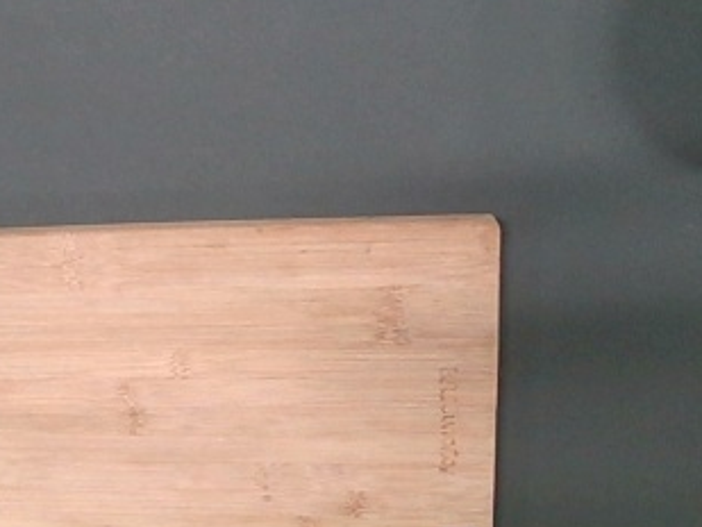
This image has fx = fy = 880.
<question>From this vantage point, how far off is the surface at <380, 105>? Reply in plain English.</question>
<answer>The depth is 47.3 cm.</answer>
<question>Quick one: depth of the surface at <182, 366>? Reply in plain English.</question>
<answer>Maybe 51.0 cm.</answer>
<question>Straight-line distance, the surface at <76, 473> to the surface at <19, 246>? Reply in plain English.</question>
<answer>Estimated: 15.1 cm.</answer>
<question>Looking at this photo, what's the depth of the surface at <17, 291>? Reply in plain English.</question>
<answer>It's 49.8 cm away.</answer>
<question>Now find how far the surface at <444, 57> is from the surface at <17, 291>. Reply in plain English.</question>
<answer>Around 27.5 cm, point to point.</answer>
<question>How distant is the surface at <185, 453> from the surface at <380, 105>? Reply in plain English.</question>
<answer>23.7 cm</answer>
